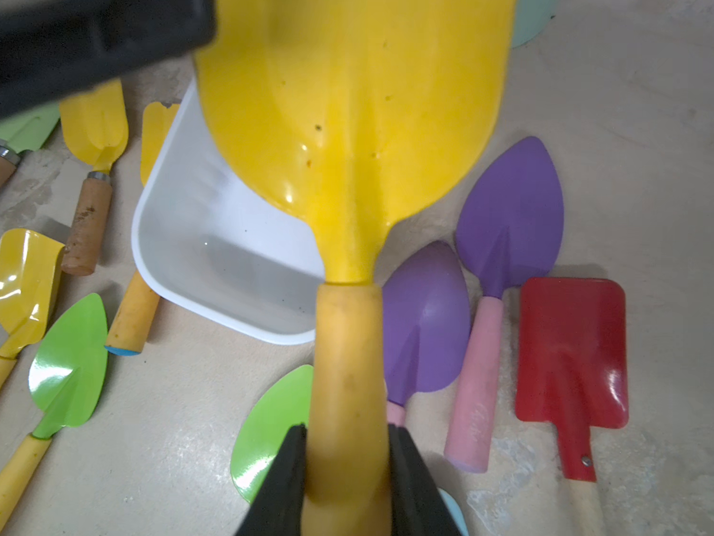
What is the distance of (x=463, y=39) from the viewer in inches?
3.29

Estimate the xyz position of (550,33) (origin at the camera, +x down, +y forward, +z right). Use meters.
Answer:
(-0.195, 0.291, 0.172)

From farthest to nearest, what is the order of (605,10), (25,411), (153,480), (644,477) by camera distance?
(605,10) > (25,411) > (153,480) > (644,477)

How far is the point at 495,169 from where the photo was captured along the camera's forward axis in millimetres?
259

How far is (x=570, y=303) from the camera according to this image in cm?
23.0

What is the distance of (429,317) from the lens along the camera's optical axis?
0.243 metres

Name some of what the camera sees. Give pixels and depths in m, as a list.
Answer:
- green blade (67,363): 0.263 m
- worktop (686,180): 0.252 m
- yellow shovel (356,130): 0.083 m

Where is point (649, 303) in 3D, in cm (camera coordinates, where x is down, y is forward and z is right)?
(2.3, 23.7, 20.9)

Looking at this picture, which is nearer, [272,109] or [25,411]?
[272,109]

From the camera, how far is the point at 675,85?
0.268 m

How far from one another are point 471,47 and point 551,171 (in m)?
0.207

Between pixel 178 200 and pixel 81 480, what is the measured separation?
225 millimetres

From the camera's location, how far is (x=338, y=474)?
0.239 feet

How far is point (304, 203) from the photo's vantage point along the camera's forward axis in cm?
8.7

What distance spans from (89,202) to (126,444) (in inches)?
7.62

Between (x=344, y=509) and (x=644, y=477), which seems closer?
(x=344, y=509)

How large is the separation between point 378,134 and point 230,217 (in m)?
0.226

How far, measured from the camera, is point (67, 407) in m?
0.260
